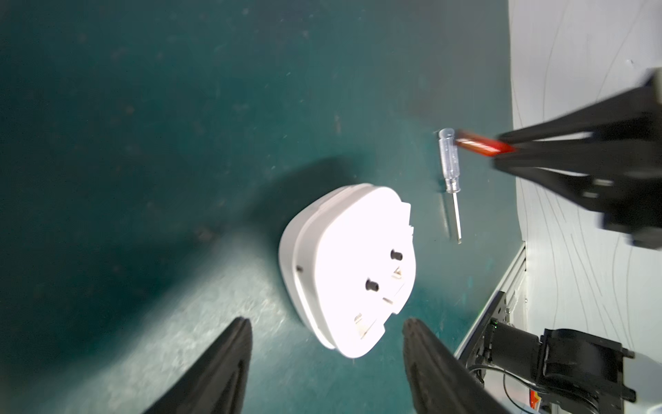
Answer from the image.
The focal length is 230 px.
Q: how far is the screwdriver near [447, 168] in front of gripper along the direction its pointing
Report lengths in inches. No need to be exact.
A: Approximately 8 in.
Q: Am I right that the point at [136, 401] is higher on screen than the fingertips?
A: No.
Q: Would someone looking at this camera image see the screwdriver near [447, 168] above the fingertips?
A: Yes.
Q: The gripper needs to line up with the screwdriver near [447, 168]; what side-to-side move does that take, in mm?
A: 143 mm right, more or less.
